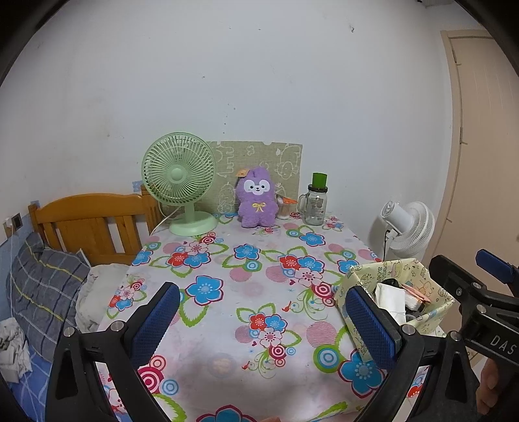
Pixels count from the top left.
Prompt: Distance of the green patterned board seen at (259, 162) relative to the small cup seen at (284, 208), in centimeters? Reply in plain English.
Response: The green patterned board seen at (259, 162) lies at a distance from the small cup seen at (284, 208) of about 20 cm.

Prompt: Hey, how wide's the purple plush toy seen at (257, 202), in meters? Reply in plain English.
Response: Side to side, the width of the purple plush toy seen at (257, 202) is about 0.13 m.

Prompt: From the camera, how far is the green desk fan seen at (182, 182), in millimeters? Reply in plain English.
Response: The green desk fan seen at (182, 182) sits 498 mm from the camera.

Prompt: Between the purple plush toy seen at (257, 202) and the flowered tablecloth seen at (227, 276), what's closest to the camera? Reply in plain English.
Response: Between the purple plush toy seen at (257, 202) and the flowered tablecloth seen at (227, 276), the one closer to the camera is the flowered tablecloth.

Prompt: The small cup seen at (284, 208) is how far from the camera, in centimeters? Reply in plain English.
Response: The depth of the small cup seen at (284, 208) is 73 cm.

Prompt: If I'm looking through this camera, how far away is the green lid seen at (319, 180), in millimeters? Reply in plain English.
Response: In camera coordinates, the green lid seen at (319, 180) has a depth of 656 mm.

